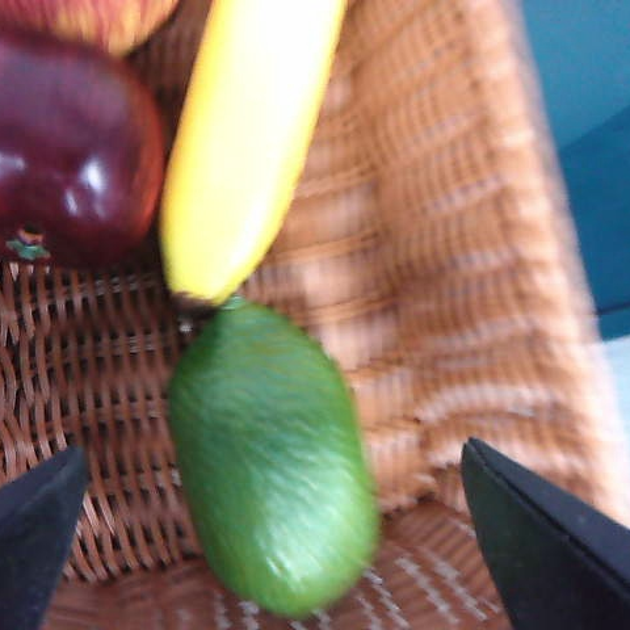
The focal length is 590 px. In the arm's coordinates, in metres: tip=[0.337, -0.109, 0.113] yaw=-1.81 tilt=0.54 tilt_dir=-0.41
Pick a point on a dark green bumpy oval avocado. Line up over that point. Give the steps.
Dark green bumpy oval avocado: pixel (274, 460)
Where the gripper would land: (270, 452)
Error right in the picture ≈ 0.001 m
Error up in the picture ≈ -0.002 m
Picture right, in the arm's axes = (cos(yaw), sin(yaw)) = (cos(-1.81), sin(-1.81)) = (-0.237, -0.972)
Picture up, in the arm's axes = (-sin(yaw), cos(yaw)) = (0.972, -0.237)
Move = error right · picture right + error up · picture up = 0.001 · (-0.237, -0.972) + (-0.002) · (0.972, -0.237) = (-0.002, 0.000) m
Target = tip + move = (0.337, -0.109) + (-0.002, 0.000) = (0.335, -0.109) m
Distance to move = √((-0.002)² + 0.000²) = 0.002 m
Lined up already (within 0.02 m)? 0.002 < 0.02, so yes
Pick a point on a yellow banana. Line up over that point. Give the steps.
Yellow banana: pixel (242, 145)
Where the gripper would land: (270, 452)
Error right in the picture ≈ -0.006 m
Error up in the picture ≈ 0.085 m
Picture right, in the arm's axes = (cos(yaw), sin(yaw)) = (cos(-1.81), sin(-1.81)) = (-0.237, -0.972)
Picture up, in the arm's axes = (-sin(yaw), cos(yaw)) = (0.972, -0.237)
Move = error right · picture right + error up · picture up = -0.006 · (-0.237, -0.972) + 0.085 · (0.972, -0.237) = (0.084, -0.014) m
Target = tip + move = (0.337, -0.109) + (0.084, -0.014) = (0.421, -0.123) m
Distance to move = √(0.084² + (-0.014)²) = 0.085 m
Lined up already (within 0.02 m)? 0.085 ≥ 0.02, so no
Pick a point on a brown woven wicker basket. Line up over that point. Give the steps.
Brown woven wicker basket: pixel (437, 264)
Where the gripper would land: (270, 452)
Error right in the picture ≈ 0.057 m
Error up in the picture ≈ 0.057 m
Picture right, in the arm's axes = (cos(yaw), sin(yaw)) = (cos(-1.81), sin(-1.81)) = (-0.237, -0.972)
Picture up, in the arm's axes = (-sin(yaw), cos(yaw)) = (0.972, -0.237)
Move = error right · picture right + error up · picture up = 0.057 · (-0.237, -0.972) + 0.057 · (0.972, -0.237) = (0.042, -0.069) m
Target = tip + move = (0.337, -0.109) + (0.042, -0.069) = (0.379, -0.178) m
Distance to move = √(0.042² + (-0.069)²) = 0.081 m
Lined up already (within 0.02 m)? 0.081 ≥ 0.02, so no
